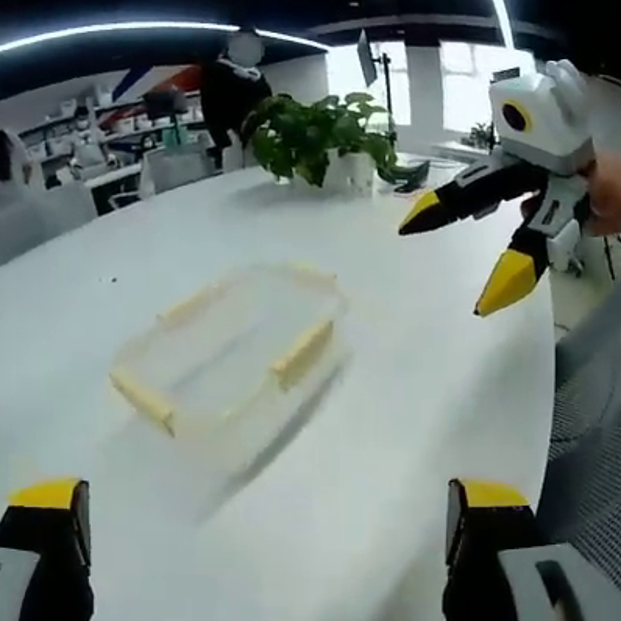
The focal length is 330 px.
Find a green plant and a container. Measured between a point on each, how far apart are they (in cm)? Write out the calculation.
Green plant: at (294, 141), depth ≈ 69.7 cm
Container: at (231, 367), depth ≈ 29.7 cm
Offset across the image ≈ 48.4 cm
Depth offset = 69.7 − 29.7 = 40.0 cm
Total distance = √(offset across the image² + depth offset²) = √(48.4² + 40.0²) = 62.8 cm
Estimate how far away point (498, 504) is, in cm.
7.6
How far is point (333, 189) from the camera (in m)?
0.801
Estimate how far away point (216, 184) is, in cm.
107.2
